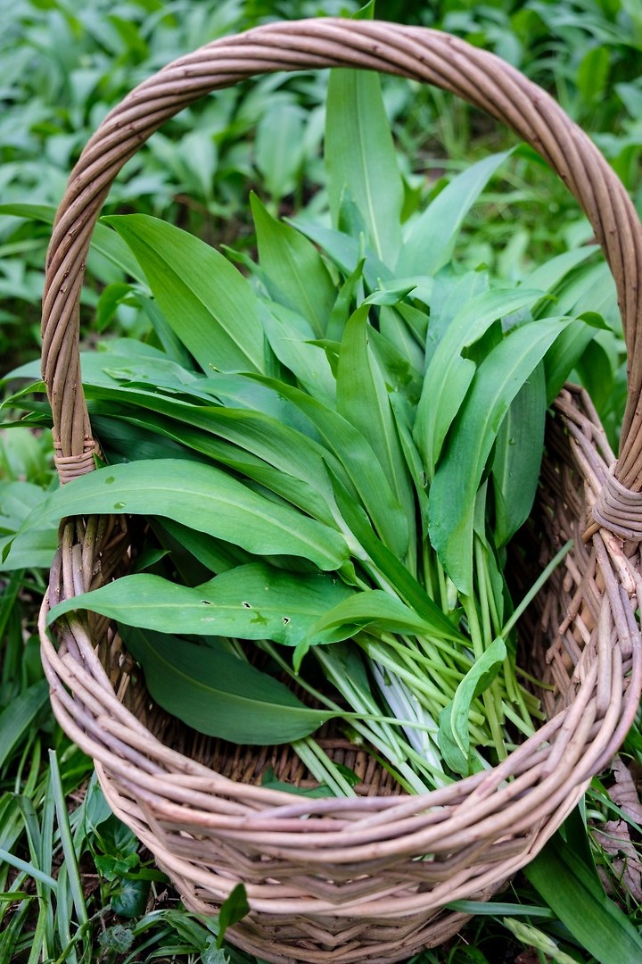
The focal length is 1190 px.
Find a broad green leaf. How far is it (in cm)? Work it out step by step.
Location: (196, 508)
Endpoints: (67, 485), (341, 537)
Size in pixels = sqrt((341 - 67)**2 + (537 - 485)**2) = 279 px
True size ~ 12.6 cm
Distance from the camera = focal length * true size / size in pixels = 1190 * 12.6 / 279 = 53.7 cm
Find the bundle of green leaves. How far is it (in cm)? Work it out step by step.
Location: (333, 464)
Endpoints: (316, 776), (356, 76)
Size in pixels = sqrt((356 - 316)**2 + (776 - 76)**2) = 701 px
True size ~ 33.6 cm
Distance from the camera = focal length * true size / size in pixels = 1190 * 33.6 / 701 = 57.0 cm
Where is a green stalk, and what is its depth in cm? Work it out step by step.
Location: (487, 693)
Endpoints: (468, 597), (503, 759)
Size in pixels = sqrt((503 - 468)**2 + (759 - 597)**2) = 166 px
True size ~ 7.6 cm
Distance from the camera = focal length * true size / size in pixels = 1190 * 7.6 / 166 = 54.5 cm
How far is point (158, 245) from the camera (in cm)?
58.1
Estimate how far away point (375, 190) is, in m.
0.689
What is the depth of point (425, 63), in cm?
47.4
